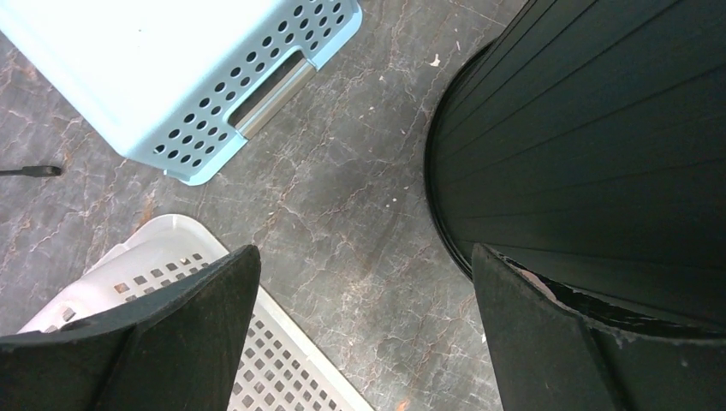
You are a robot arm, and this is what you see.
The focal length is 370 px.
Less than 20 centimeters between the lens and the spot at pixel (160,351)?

Yes

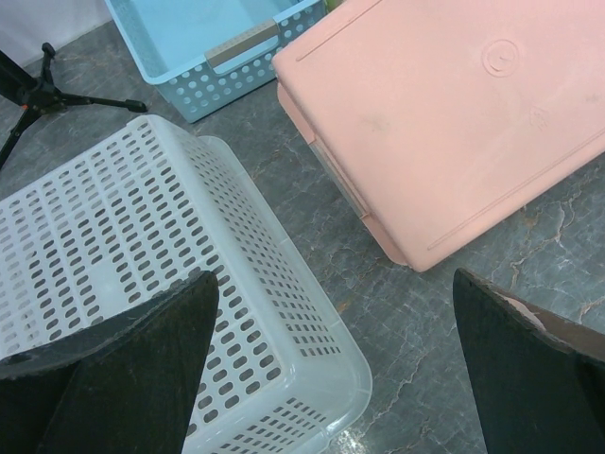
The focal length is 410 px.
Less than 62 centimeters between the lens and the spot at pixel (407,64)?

Yes

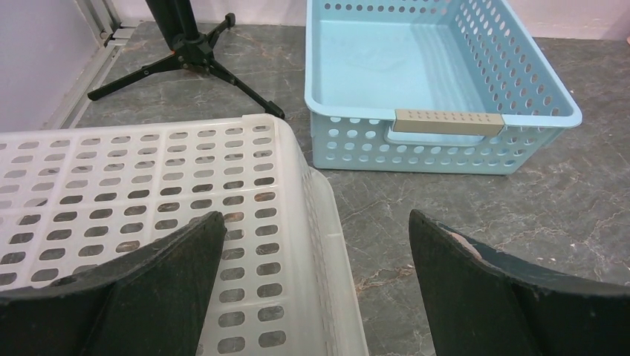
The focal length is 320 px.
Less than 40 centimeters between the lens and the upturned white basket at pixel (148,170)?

Yes

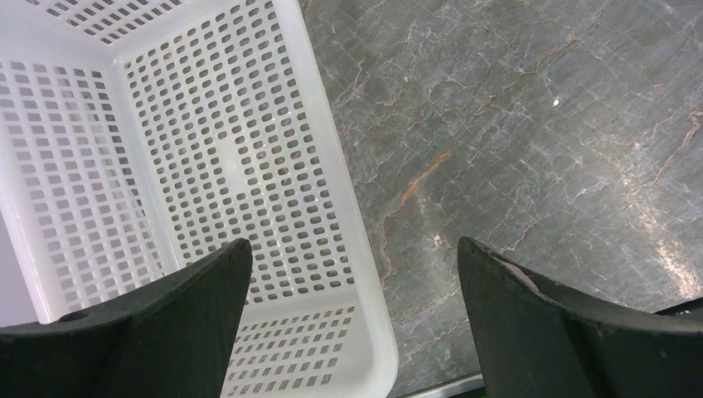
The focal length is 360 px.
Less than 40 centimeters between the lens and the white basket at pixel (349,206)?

Yes

